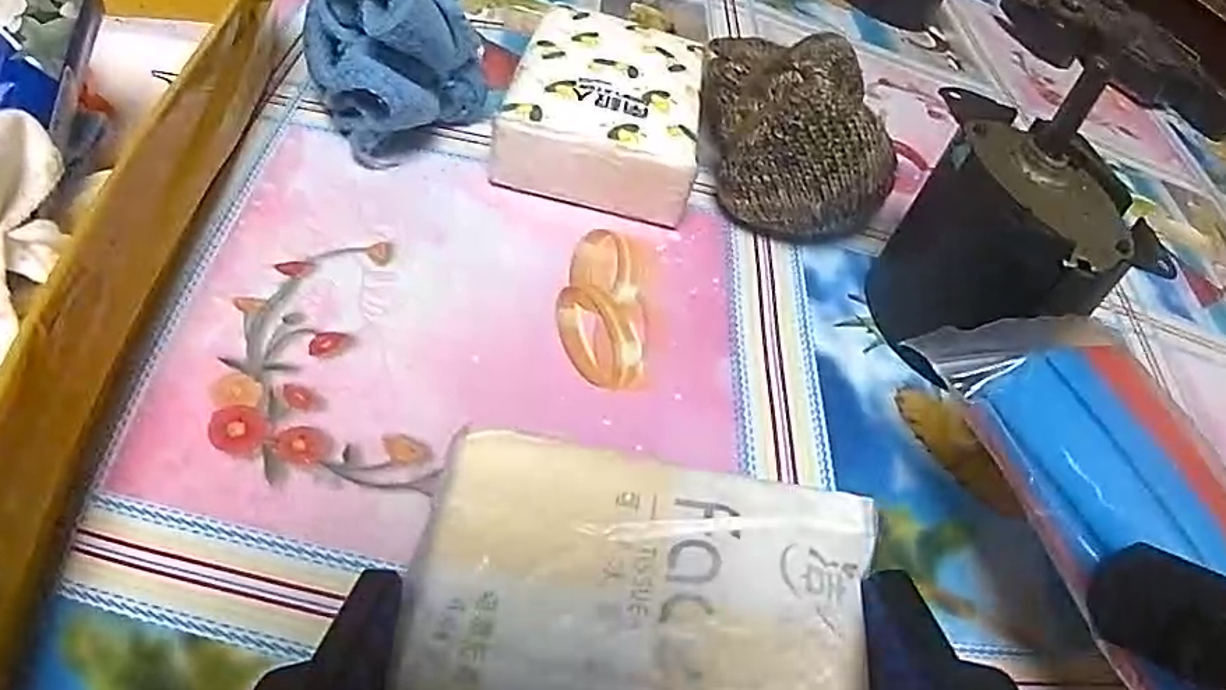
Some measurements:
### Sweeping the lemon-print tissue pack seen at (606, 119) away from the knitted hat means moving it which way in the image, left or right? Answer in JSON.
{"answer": "left"}

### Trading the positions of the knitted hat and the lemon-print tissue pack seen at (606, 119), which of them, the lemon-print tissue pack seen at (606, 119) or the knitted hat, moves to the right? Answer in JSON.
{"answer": "the lemon-print tissue pack"}

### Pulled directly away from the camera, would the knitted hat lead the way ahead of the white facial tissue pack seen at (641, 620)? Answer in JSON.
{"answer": "yes"}

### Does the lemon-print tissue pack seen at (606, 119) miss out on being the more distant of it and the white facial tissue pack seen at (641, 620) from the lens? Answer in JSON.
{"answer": "no"}

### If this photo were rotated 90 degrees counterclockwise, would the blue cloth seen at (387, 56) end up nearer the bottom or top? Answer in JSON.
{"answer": "bottom"}

